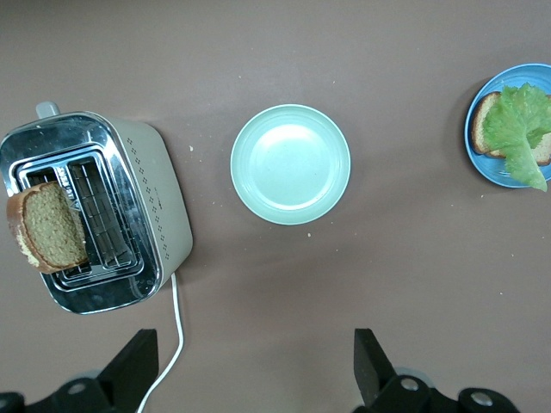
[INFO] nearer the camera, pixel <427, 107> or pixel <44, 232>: pixel <44, 232>
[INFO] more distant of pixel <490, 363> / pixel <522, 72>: pixel <490, 363>
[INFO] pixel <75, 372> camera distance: 25.3 inches
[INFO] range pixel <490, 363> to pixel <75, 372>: 31.7 inches
